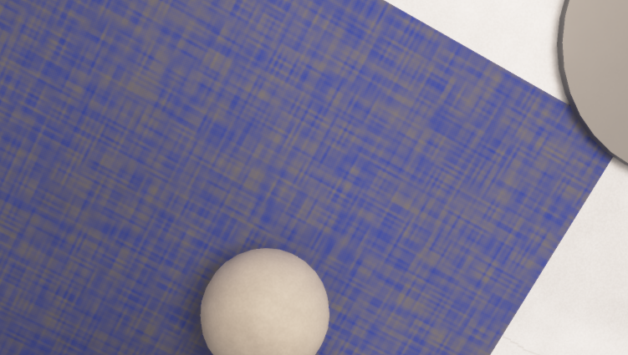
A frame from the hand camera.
please estimate depth for the ball at 264,313
0.152 m

how far is it point 606,60 to the ball at 264,313
0.145 m

Need depth of point 457,284 from the camera.
0.195 m

How far away does point 373,129 sit from the point where this was shot?
0.187 m

